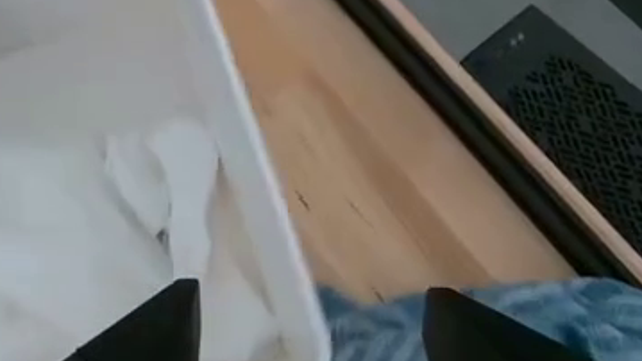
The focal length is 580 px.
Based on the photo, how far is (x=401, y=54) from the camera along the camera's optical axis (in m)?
0.480

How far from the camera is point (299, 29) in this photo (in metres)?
0.490

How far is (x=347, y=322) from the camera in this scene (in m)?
0.361

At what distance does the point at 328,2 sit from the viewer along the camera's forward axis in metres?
0.502

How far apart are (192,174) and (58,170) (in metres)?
0.095

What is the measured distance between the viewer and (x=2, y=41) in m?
0.424

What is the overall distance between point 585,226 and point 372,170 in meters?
0.154

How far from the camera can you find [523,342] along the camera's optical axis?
8.3cm

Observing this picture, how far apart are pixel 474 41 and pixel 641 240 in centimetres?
94.6

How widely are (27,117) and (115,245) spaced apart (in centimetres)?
13.0

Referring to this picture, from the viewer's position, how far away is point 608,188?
69.2 cm

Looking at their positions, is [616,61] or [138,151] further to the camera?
[616,61]

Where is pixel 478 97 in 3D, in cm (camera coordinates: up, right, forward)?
(6.4, 12.0, 46.9)

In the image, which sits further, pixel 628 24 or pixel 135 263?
pixel 628 24

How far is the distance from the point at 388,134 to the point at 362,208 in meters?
0.064

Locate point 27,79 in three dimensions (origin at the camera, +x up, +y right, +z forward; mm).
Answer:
(78, -225, 427)

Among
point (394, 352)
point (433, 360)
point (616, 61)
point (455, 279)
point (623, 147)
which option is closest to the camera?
point (433, 360)

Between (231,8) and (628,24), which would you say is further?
(628,24)

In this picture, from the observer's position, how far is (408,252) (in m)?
0.425

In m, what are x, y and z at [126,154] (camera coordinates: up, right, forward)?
(0.018, -0.134, 0.386)

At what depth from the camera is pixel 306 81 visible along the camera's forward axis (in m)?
0.473

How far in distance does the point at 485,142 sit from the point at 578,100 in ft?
1.115

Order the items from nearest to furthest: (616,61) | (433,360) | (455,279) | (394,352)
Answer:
(433,360), (394,352), (455,279), (616,61)
